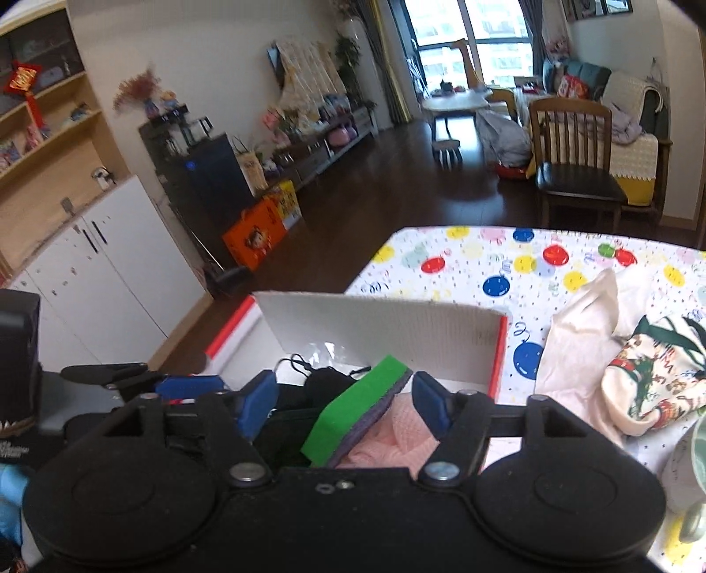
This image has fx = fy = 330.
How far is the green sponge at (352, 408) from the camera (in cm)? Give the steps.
True size ≈ 3.3 cm
Opposite edges: (339, 396), (371, 426)
Size in the image = √((371 - 339)² + (426 - 396)²) = 44 px
Depth = focal length · true size / size in the image = 330 · 3.3 / 44 = 24.8 cm
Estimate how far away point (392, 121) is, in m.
4.134
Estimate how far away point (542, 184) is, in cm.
119.4
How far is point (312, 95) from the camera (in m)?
2.993
